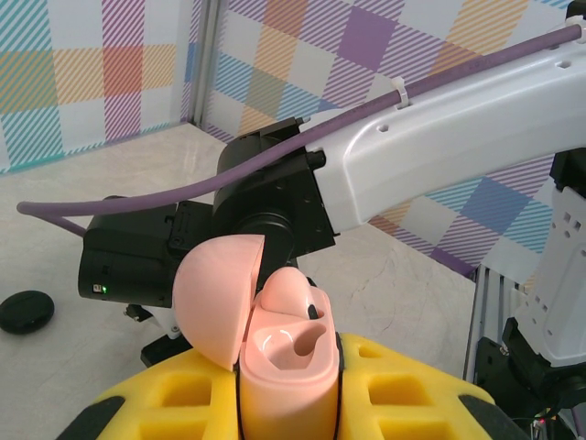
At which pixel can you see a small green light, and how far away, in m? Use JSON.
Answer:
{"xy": [103, 290], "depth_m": 0.224}

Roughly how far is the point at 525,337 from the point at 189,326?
1.446 ft

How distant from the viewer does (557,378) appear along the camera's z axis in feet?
1.233

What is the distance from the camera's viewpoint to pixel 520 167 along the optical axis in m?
0.623

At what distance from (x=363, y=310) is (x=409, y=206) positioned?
0.307 m

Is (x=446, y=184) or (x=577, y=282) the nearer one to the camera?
(x=446, y=184)

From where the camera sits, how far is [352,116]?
197mm

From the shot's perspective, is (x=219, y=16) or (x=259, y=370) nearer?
(x=259, y=370)

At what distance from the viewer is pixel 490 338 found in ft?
1.831

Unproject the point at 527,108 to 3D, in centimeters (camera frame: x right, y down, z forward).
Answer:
(12.2, -5.7, 18.1)

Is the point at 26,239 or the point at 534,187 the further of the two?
the point at 534,187

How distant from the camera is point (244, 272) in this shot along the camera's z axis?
7.2 centimetres

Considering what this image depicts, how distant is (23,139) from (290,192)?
0.581 m

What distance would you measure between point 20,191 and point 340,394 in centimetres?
61.4

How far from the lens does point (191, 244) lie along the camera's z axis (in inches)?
8.68

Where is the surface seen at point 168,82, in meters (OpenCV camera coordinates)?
(-0.262, -0.303, 0.784)

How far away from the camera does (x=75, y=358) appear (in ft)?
1.189

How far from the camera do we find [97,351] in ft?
1.228
